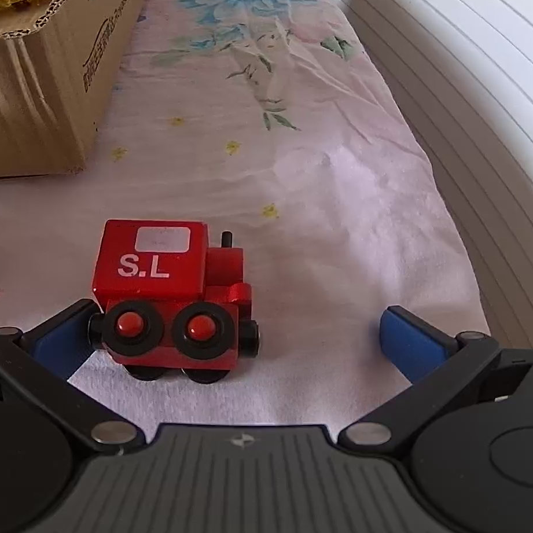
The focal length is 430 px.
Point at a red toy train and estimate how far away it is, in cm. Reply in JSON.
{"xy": [171, 296], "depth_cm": 12.4}
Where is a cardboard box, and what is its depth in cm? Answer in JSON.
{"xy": [4, 94], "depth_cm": 14.1}
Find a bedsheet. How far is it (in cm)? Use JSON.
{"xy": [252, 118], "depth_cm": 21.2}
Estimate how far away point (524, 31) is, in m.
0.25
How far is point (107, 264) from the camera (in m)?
0.13
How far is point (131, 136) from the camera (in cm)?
20.5
